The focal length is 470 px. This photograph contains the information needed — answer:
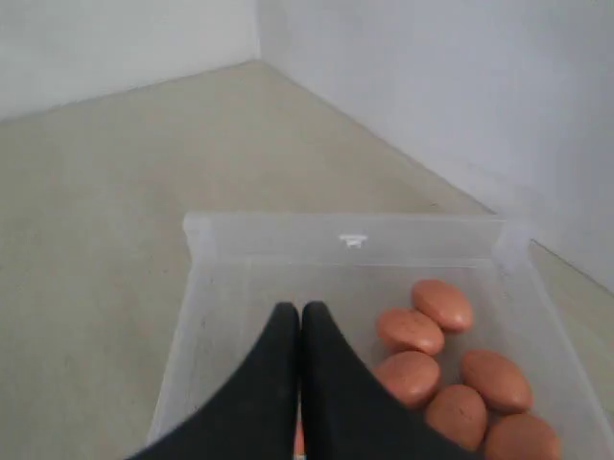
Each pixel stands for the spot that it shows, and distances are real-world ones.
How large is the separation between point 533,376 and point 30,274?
50.6 centimetres

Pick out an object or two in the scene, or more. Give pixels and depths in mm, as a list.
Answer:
- eggs (412, 329): 407 mm
- box floor (241, 315): 467 mm

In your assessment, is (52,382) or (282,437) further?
(52,382)

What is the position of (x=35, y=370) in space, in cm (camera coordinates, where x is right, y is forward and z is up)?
(-23.5, 41.7, -14.1)

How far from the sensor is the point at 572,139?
0.47 m

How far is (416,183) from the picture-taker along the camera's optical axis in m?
0.65

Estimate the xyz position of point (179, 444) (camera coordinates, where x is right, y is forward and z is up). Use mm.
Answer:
(-16, 62, -31)

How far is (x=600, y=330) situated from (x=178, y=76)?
0.78m

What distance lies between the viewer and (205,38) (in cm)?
89.2

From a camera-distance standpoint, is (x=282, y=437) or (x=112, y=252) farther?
(x=112, y=252)

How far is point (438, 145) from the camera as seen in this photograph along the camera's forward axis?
2.092ft

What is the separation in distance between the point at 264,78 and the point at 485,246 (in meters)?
0.57

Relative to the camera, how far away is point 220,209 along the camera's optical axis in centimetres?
60.0

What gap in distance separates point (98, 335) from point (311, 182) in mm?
326

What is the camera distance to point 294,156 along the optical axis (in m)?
0.70

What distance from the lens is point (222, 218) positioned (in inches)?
19.28

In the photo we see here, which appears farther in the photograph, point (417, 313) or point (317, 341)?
point (417, 313)

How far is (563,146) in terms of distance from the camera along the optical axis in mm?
486
